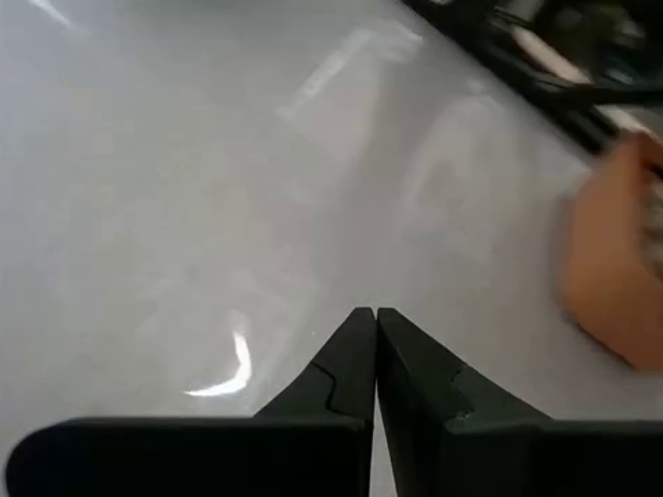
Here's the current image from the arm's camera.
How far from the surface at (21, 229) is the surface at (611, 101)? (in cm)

54.3 centimeters

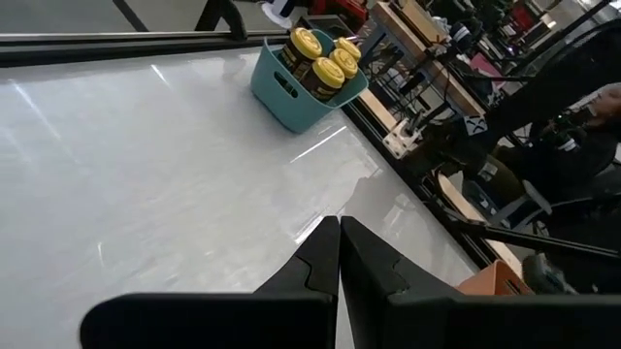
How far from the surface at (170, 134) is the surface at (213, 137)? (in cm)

5.3 centimeters

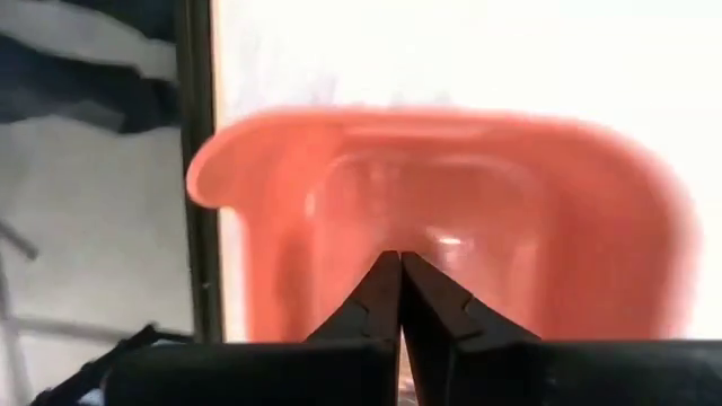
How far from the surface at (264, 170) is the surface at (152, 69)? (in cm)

90.9 centimeters

